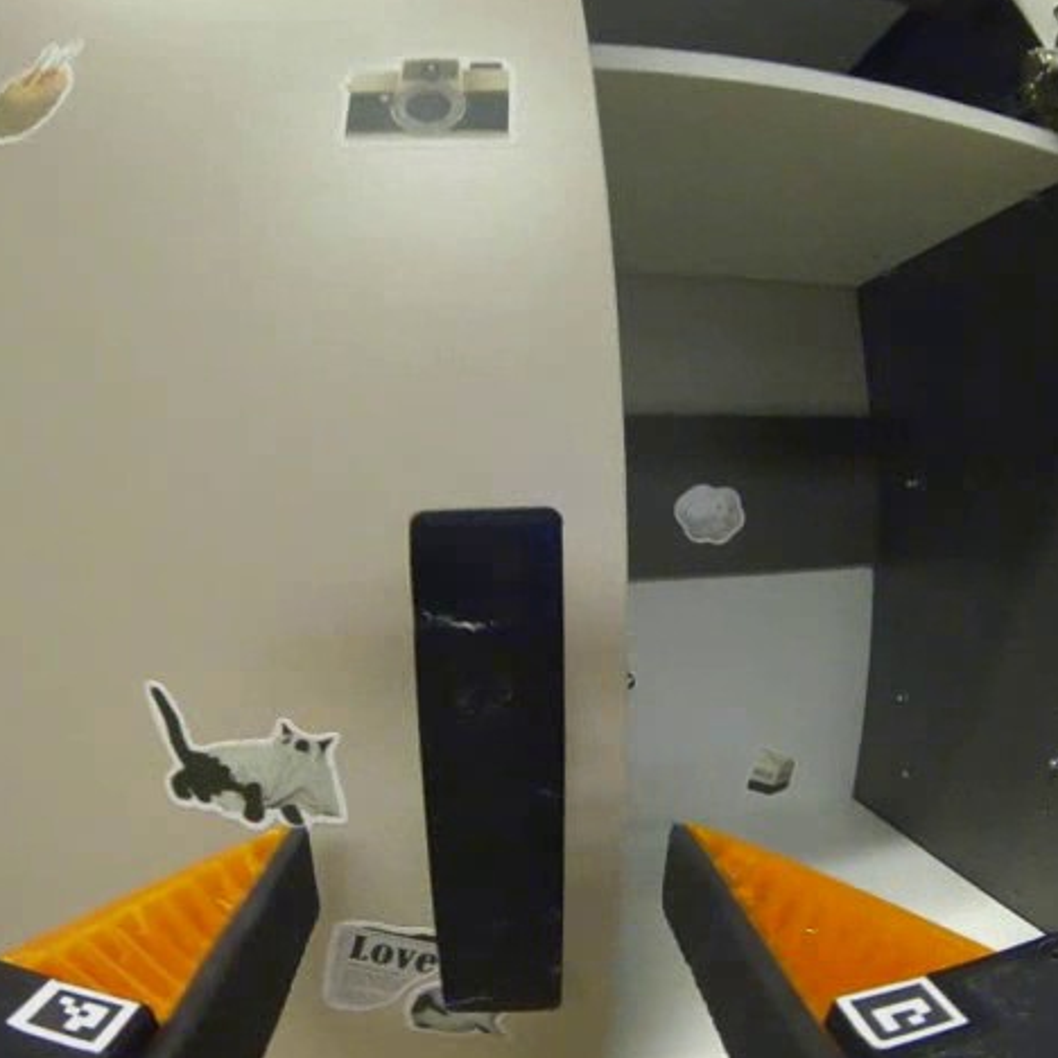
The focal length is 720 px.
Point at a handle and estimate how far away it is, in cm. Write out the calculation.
Pixel: (489, 758)
Endpoints: (420, 762), (565, 759)
Size in the image = √((565 - 420)² + (762 - 759)²) = 145 px
Actual size ≈ 2.8 cm
Depth = focal length × actual size / size in the image = 720 × 2.8 / 145 = 13.9 cm
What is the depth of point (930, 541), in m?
0.415
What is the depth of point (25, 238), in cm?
15.8
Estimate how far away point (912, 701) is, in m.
0.427
